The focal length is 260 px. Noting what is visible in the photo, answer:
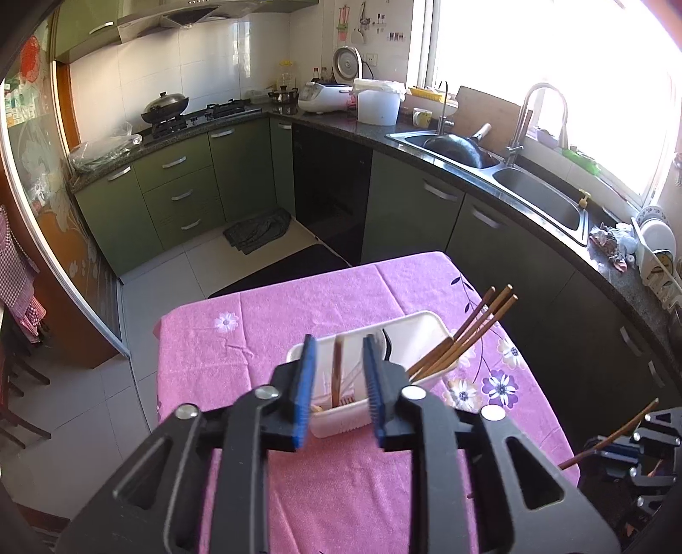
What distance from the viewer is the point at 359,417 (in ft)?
0.775

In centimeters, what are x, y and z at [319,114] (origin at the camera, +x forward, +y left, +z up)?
(118.8, 9.6, 87.3)

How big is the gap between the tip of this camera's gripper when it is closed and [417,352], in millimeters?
162

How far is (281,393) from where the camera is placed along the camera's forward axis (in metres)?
0.083

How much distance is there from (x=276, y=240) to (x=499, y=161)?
4.509 ft

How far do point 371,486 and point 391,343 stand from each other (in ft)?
0.626

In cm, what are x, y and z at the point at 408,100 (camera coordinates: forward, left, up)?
(116.6, -39.2, 99.2)

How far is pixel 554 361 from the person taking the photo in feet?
2.018

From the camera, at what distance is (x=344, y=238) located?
1.365 meters

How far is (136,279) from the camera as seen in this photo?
4.565 ft

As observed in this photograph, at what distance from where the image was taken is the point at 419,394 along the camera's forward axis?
76mm

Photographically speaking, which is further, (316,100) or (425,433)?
(316,100)

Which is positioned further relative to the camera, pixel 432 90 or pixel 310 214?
pixel 310 214

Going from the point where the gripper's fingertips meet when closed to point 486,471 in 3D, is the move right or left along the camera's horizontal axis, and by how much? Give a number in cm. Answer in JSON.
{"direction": "right", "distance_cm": 3.9}

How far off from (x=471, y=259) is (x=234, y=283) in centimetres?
121.0

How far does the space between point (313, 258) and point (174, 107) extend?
51.14 inches

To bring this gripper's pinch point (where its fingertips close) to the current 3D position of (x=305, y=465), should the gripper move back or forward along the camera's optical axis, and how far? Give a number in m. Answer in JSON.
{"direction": "forward", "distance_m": 0.132}

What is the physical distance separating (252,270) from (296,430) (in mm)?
1516

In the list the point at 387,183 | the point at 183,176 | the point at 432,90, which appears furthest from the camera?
the point at 183,176

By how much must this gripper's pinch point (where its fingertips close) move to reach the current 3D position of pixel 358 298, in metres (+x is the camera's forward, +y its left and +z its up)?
(0.323, -0.035, 0.002)

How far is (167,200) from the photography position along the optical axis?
1276 mm

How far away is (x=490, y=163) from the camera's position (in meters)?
0.843

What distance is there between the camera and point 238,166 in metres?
1.460

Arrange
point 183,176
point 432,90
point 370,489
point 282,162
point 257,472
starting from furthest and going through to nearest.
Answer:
point 282,162
point 183,176
point 432,90
point 370,489
point 257,472

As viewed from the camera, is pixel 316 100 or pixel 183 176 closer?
pixel 316 100

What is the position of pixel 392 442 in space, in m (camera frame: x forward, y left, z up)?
(0.065, -0.016, -0.048)

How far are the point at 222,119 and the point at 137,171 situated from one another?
575 mm
